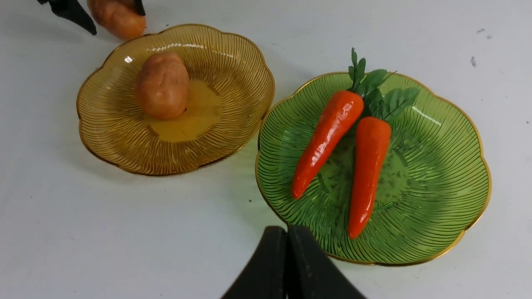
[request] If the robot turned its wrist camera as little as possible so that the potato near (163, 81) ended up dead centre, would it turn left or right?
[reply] Left
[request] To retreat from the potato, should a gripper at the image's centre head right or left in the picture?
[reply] Right
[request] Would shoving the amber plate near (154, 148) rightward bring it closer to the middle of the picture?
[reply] Yes
